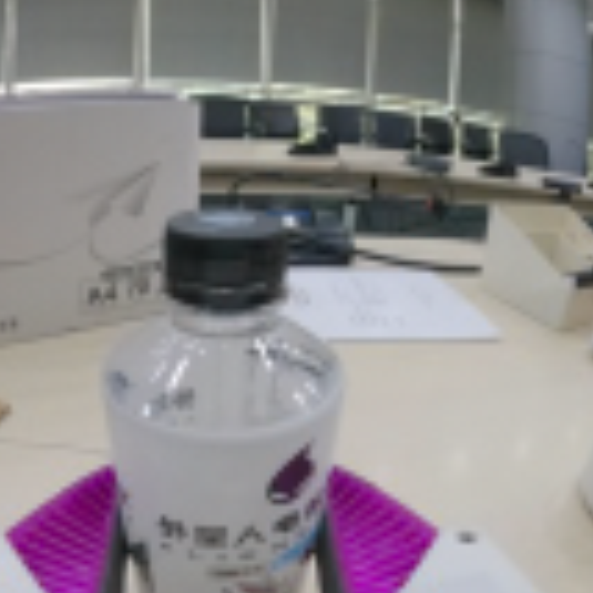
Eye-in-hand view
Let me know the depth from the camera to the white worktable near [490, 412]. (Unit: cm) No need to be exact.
38
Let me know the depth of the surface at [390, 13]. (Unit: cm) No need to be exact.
512
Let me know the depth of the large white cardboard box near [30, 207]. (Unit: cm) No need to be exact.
36
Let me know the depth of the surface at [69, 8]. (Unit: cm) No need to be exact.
382
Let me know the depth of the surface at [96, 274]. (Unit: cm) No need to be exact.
43
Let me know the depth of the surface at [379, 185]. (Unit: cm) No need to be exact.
187
